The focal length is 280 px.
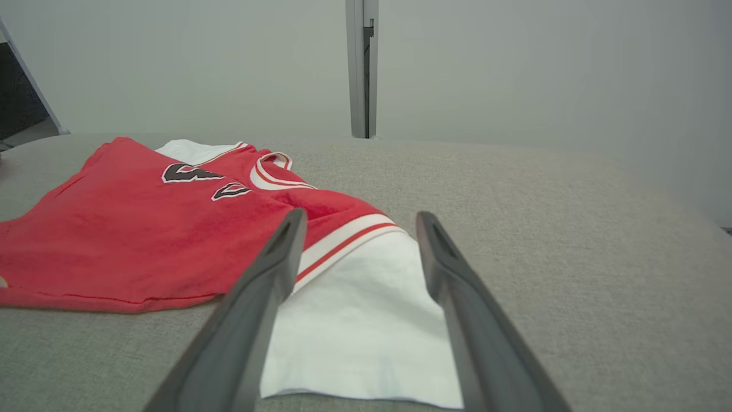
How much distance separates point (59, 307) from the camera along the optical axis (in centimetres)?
18.3

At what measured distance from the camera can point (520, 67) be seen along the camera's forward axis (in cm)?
57.8

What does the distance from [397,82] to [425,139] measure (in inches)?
6.13

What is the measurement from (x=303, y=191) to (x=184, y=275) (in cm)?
10.3

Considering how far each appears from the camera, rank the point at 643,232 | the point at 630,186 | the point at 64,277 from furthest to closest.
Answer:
the point at 630,186 > the point at 643,232 > the point at 64,277

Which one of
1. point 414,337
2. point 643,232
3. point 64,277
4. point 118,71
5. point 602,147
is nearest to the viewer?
point 414,337

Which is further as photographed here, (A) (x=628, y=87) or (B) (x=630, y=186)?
(A) (x=628, y=87)

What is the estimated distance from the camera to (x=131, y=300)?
18.2 centimetres

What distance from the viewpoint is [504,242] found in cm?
23.0

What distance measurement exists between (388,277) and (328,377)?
0.06 m

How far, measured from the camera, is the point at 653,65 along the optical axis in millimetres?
524

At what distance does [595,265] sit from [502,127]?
0.52 meters

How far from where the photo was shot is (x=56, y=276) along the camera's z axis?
0.643 ft

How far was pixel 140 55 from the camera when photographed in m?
0.69

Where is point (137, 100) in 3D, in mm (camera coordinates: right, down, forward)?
(-638, -287, 761)

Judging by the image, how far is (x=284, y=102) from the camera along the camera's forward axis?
69.6 cm

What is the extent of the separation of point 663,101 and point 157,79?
46.87 inches

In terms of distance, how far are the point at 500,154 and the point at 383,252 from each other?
0.28 metres

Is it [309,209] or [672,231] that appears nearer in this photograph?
[309,209]

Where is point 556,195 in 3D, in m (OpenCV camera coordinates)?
(0.200, -0.008, 0.288)

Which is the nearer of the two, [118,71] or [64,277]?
[64,277]

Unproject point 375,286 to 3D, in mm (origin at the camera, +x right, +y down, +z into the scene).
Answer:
(7, 52, 175)

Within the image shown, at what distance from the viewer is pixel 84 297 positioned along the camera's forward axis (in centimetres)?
18.3
